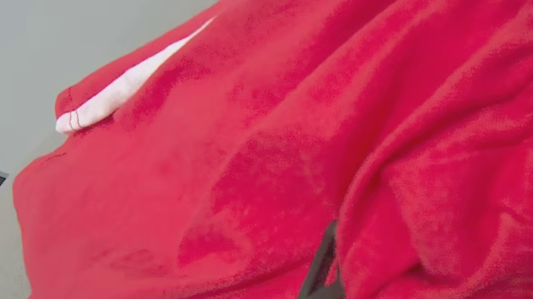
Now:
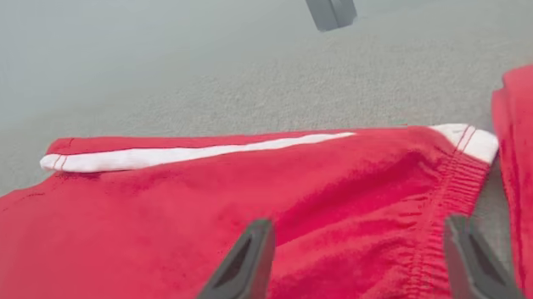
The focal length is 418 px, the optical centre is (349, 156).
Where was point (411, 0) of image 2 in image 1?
out of view
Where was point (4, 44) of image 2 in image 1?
[28, 59]
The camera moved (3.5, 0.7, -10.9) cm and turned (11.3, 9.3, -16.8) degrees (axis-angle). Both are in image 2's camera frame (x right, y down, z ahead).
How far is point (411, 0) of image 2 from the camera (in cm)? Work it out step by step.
Match in image 1: out of view, so can't triangulate
Estimated depth ≈ 61.2 cm
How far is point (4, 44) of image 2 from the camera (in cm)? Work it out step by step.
Match in image 1: (28, 59)
Lens distortion: too large to triangulate
Estimated depth ≈ 71.5 cm
